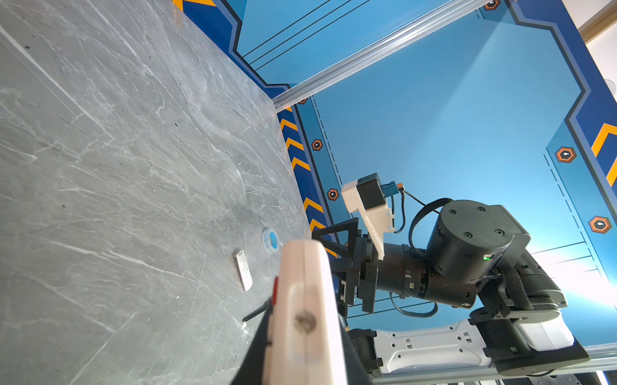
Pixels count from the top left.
(1) which is deeper the spot at pixel <109, 225> or the spot at pixel <272, 44>
Solution: the spot at pixel <272, 44>
(2) which is deeper the spot at pixel <221, 297> or the spot at pixel <331, 196>
Solution: the spot at pixel <331, 196>
(3) which is deeper the spot at pixel <191, 221> or the spot at pixel <523, 216>
Solution: the spot at pixel <523, 216>
(4) How far away from the viewer does the spot at pixel <60, 16> sit in inches? Round it.
Solution: around 9 inches
(5) Length of the straight line joining the spot at pixel <60, 16> and the spot at pixel <523, 216> in inches? Round it.
Solution: around 41 inches
